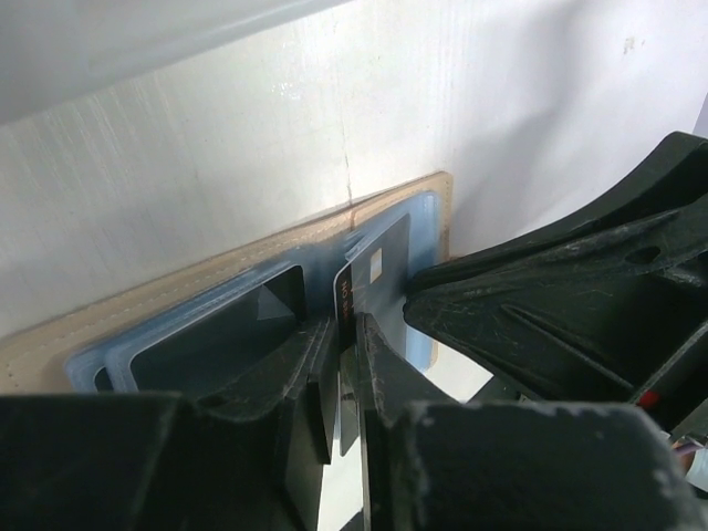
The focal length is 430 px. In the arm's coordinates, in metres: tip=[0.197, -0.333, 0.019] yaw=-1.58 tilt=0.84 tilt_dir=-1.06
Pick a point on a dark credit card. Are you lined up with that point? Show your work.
Dark credit card: at (382, 260)
Where the gripper would land if lowered straight down: (328, 306)
Offset right in the image ≈ 0.021 m
Offset up in the image ≈ 0.013 m
Image right, in the arm's axes = (cos(yaw), sin(yaw)) = (cos(-1.58), sin(-1.58)) = (-0.009, -1.000)
Image up, in the arm's axes = (-sin(yaw), cos(yaw)) = (1.000, -0.009)
Move = offset right × image right + offset up × image up = 0.021 × (-0.009, -1.000) + 0.013 × (1.000, -0.009) = (0.013, -0.021) m
Goal = tip + move = (0.197, -0.333) + (0.013, -0.021) = (0.210, -0.354) m
Length of the move = √(0.013² + (-0.021)²) = 0.025 m
Lined up (within 0.02 m)? 0.025 ≥ 0.02, so no
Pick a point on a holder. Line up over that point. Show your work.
Holder: at (440, 216)
Where the gripper would land if lowered straight down: (328, 306)
Offset right in the image ≈ 0.063 m
Offset up in the image ≈ 0.018 m
Image right, in the arm's axes = (cos(yaw), sin(yaw)) = (cos(-1.58), sin(-1.58)) = (-0.009, -1.000)
Image up, in the arm's axes = (-sin(yaw), cos(yaw)) = (1.000, -0.009)
Move = offset right × image right + offset up × image up = 0.063 × (-0.009, -1.000) + 0.018 × (1.000, -0.009) = (0.017, -0.063) m
Goal = tip + move = (0.197, -0.333) + (0.017, -0.063) = (0.214, -0.396) m
Length of the move = √(0.017² + (-0.063)²) = 0.065 m
Already lined up (within 0.02 m)? 0.065 ≥ 0.02, so no
